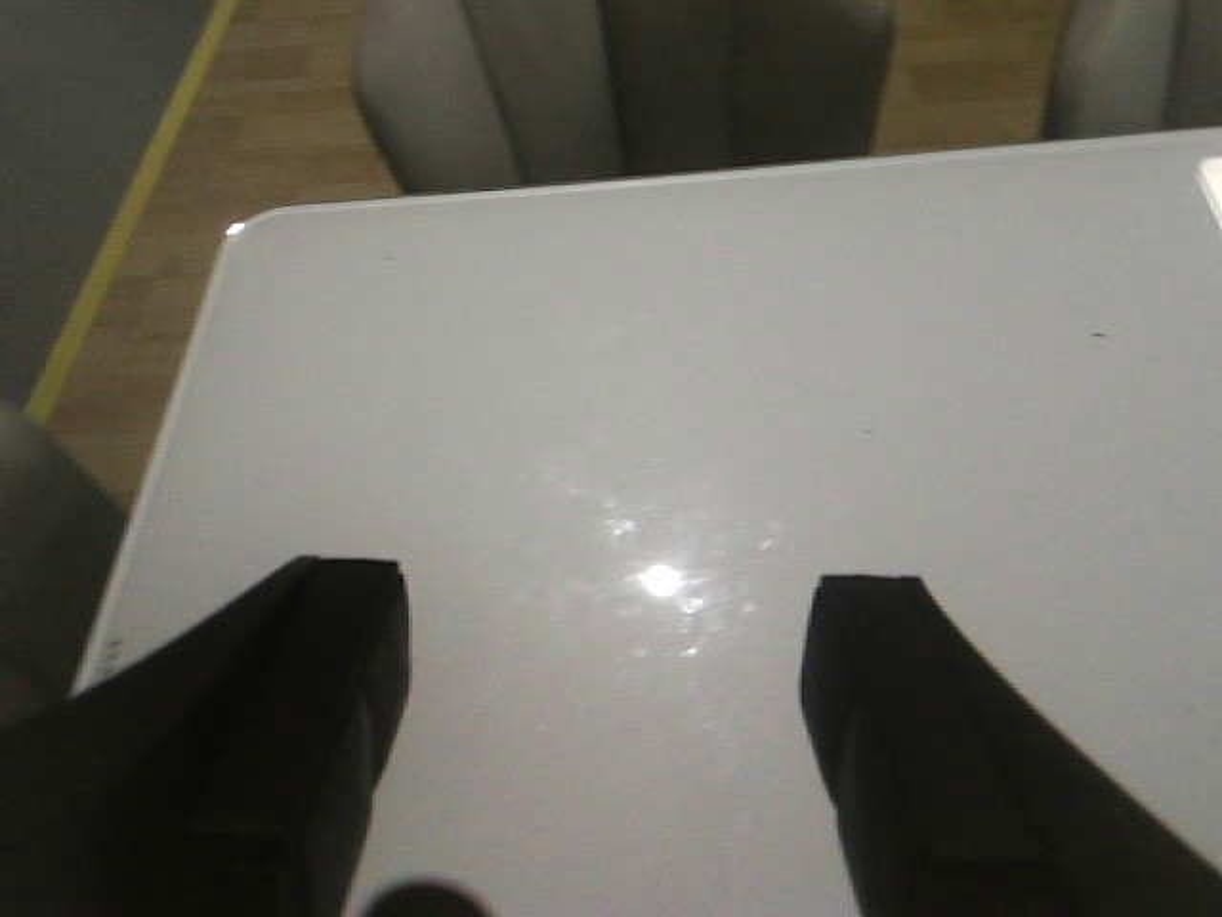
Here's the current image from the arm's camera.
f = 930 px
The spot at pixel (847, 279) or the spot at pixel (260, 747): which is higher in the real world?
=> The spot at pixel (260, 747)
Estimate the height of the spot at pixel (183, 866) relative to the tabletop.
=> 0.421 meters
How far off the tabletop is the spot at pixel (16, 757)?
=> 0.426 meters
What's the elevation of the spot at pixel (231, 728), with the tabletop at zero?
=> 0.415 meters
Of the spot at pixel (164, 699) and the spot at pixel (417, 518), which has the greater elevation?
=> The spot at pixel (164, 699)
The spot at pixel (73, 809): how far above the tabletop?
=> 0.430 meters
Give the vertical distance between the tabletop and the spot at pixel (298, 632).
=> 0.406 meters
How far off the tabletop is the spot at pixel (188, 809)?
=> 0.420 meters
